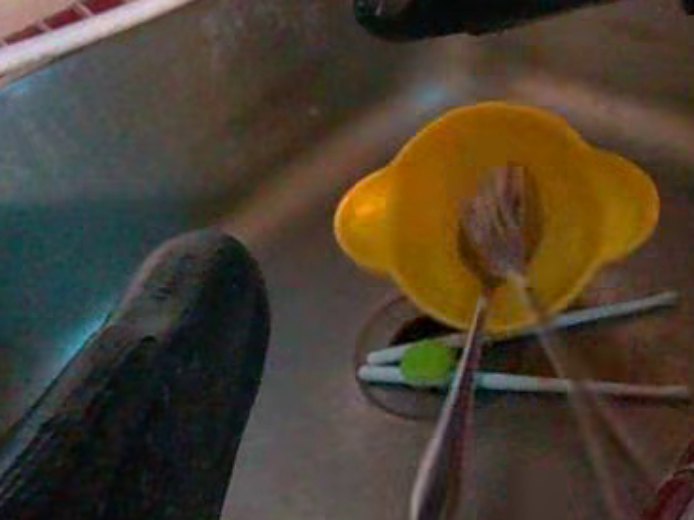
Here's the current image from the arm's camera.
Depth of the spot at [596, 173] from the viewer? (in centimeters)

The camera sees the spot at [596, 173] at a depth of 34.0cm.

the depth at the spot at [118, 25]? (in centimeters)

In camera coordinates, the spot at [118, 25] has a depth of 36.3cm.

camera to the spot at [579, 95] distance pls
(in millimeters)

From where the picture was taken, the spot at [579, 95] is about 456mm away.

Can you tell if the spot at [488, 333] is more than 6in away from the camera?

Yes.

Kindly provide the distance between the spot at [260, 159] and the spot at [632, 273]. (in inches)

As the crow flies, the spot at [260, 159] to the spot at [632, 273] is 8.5in.

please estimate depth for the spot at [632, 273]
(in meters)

The distance between the lens and the spot at [632, 273] is 0.373m.

